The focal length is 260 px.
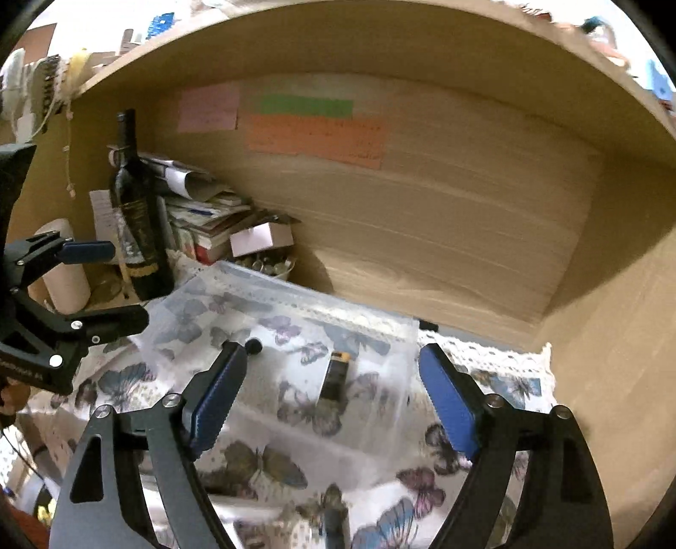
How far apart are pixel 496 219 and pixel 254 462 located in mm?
394

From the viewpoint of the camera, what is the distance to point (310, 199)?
38.1 centimetres

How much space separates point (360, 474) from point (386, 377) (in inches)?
4.82

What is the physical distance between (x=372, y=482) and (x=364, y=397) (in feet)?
0.32

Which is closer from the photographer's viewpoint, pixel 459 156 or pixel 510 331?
pixel 459 156

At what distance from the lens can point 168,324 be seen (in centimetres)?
29.5

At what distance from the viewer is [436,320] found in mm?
403

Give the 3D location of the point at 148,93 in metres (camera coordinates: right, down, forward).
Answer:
(-0.385, -0.375, 0.334)

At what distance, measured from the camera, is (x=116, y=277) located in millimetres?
369

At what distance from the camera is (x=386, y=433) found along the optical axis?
22.4 centimetres

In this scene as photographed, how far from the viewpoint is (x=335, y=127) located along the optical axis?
1.042 feet

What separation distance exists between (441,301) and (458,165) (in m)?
0.20

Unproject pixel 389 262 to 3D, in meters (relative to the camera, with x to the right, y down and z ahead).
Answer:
(0.077, -0.019, 0.387)

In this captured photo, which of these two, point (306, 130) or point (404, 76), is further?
point (306, 130)

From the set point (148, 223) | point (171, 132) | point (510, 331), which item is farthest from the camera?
point (171, 132)

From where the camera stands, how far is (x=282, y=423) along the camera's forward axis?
22.1cm

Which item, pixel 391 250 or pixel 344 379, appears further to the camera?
pixel 391 250

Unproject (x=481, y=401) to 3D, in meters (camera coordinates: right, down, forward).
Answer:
(0.046, 0.041, 0.068)

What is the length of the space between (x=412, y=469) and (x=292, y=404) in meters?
0.14

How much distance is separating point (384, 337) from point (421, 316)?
10.2 centimetres

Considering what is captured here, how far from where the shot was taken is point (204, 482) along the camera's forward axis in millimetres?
152

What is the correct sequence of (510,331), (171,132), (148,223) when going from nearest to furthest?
(148,223), (510,331), (171,132)

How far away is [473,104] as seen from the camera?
0.24 metres
